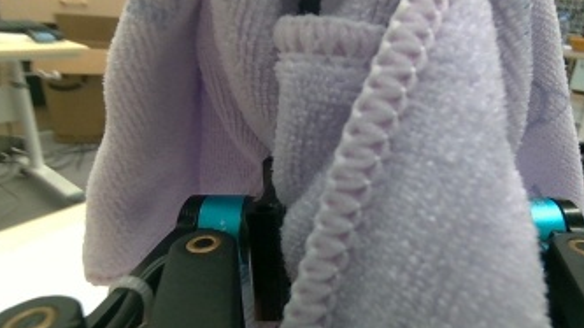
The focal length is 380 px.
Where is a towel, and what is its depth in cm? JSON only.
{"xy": [418, 171], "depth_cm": 6.0}
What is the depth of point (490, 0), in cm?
7.2
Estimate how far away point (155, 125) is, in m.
0.095
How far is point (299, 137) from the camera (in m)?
0.072
